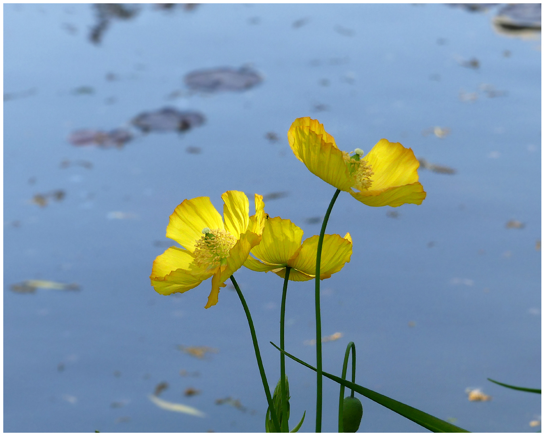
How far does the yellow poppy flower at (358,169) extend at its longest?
Roughly 71 mm
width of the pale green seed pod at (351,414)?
Roughly 10 mm
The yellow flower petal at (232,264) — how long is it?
Roughly 40 mm
